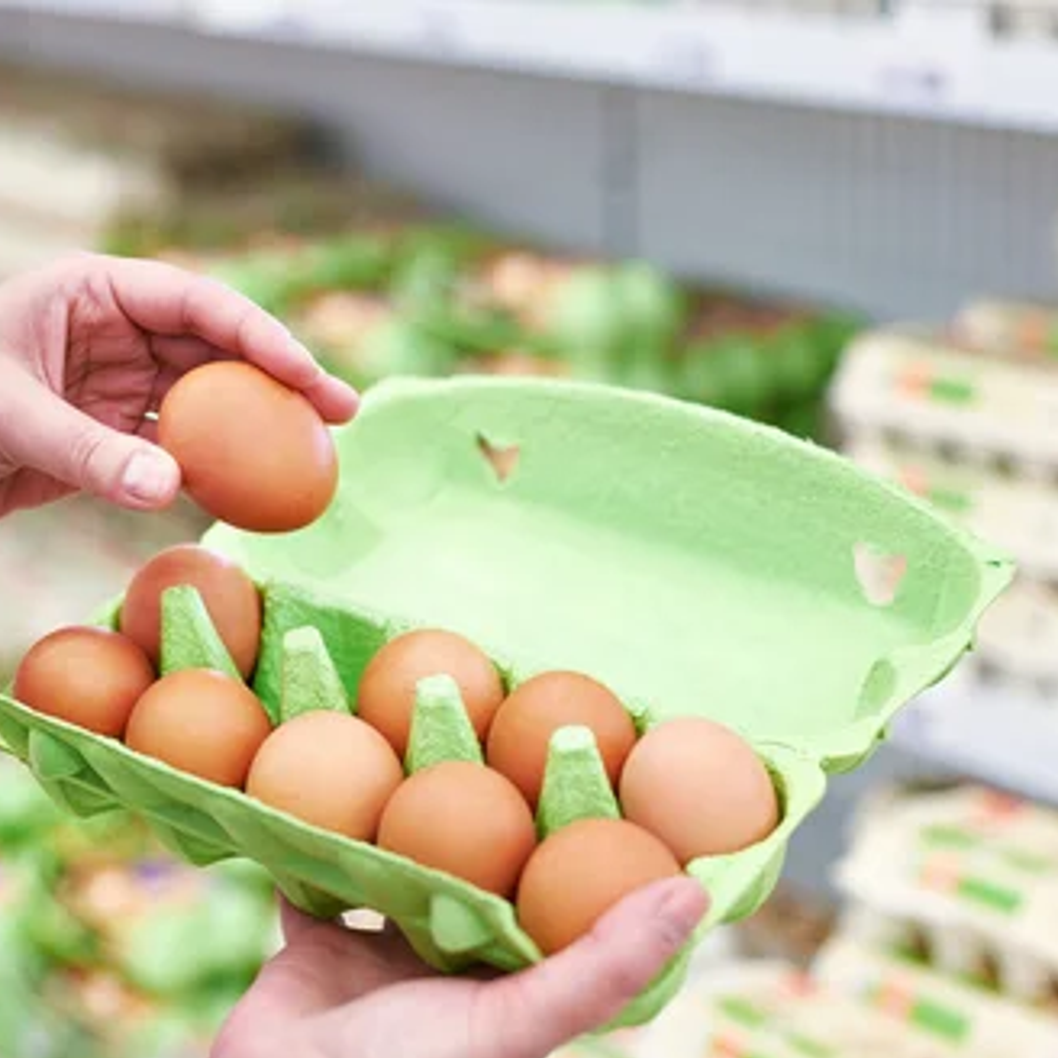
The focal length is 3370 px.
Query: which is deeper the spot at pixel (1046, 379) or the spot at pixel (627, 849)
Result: The spot at pixel (1046, 379).
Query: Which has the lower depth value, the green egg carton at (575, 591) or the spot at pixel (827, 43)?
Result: The green egg carton at (575, 591).
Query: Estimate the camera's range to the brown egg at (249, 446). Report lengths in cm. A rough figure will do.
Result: 104 cm.
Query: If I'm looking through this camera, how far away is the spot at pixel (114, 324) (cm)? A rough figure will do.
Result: 107 cm.
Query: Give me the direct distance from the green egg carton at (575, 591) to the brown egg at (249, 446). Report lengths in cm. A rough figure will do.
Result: 12 cm.
